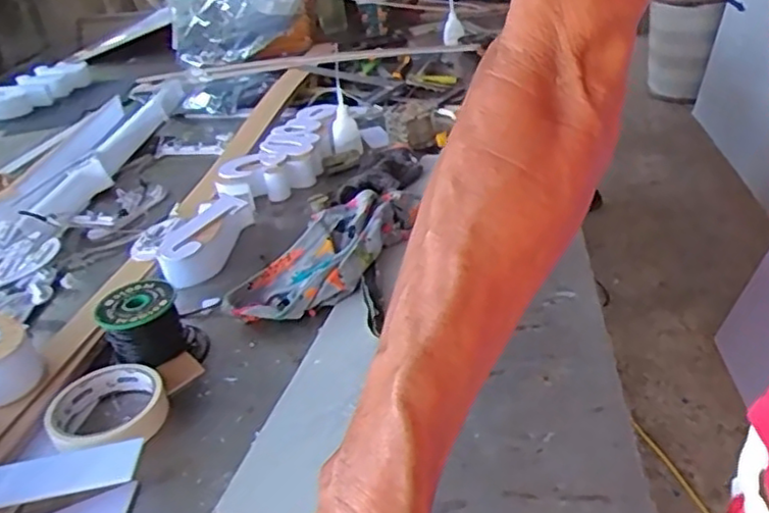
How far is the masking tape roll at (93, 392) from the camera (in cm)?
56.0
